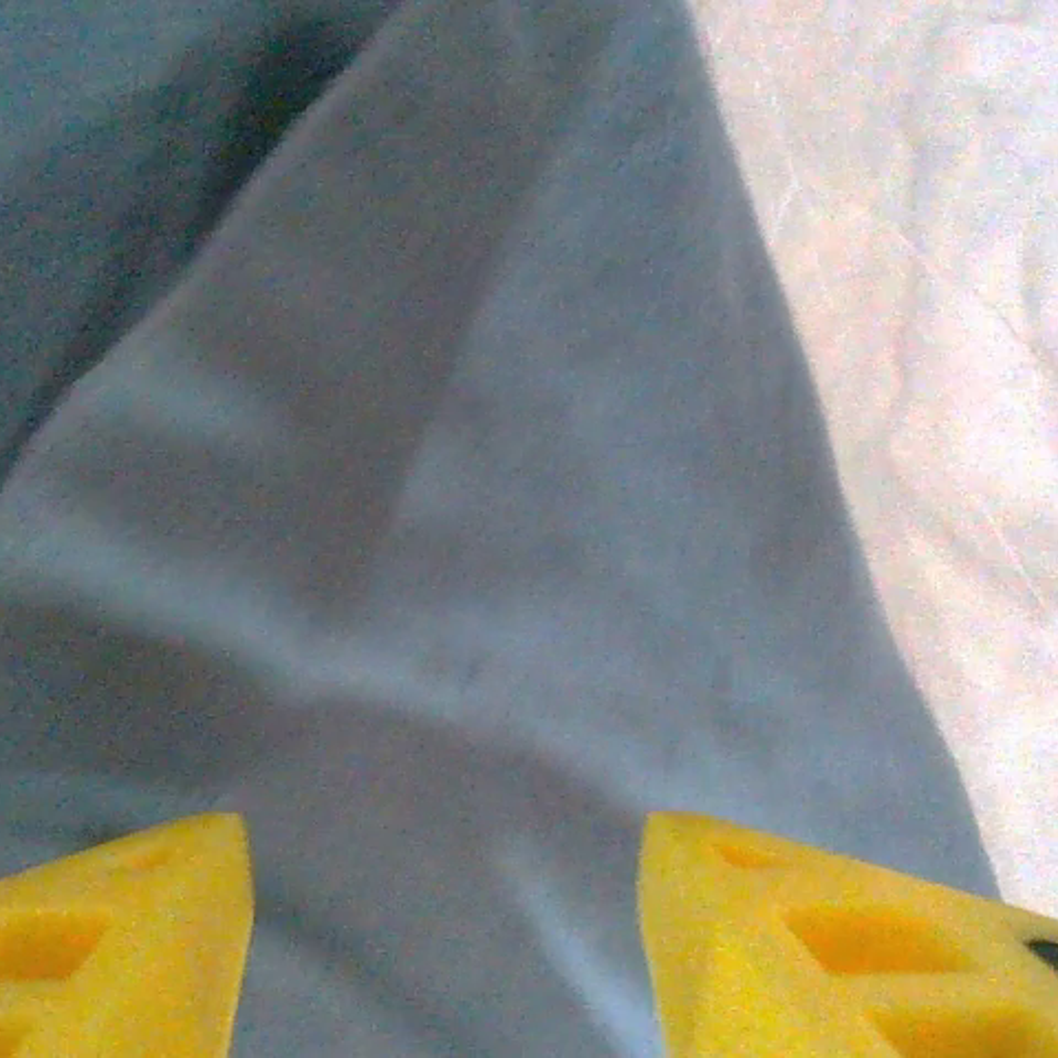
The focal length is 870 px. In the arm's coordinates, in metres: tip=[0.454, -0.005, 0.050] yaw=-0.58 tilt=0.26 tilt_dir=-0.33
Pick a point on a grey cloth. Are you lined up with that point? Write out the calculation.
Grey cloth: at (422, 545)
Going straight down, the gripper lands at: (392, 720)
Error right in the image ≈ 0.005 m
Error up in the image ≈ 0.026 m
Image right, in the arm's axes = (cos(yaw), sin(yaw)) = (cos(-0.58), sin(-0.58)) = (0.836, -0.548)
Image up, in the arm's axes = (-sin(yaw), cos(yaw)) = (0.548, 0.836)
Move = error right · image right + error up · image up = 0.005 · (0.836, -0.548) + 0.026 · (0.548, 0.836) = (0.018, 0.019) m
Goal = tip + move = (0.454, -0.005) + (0.018, 0.019) = (0.472, 0.014) m
Length of the move = √(0.018² + 0.019²) = 0.026 m
Lined up (within 0.02 m)? 0.026 ≥ 0.02, so no
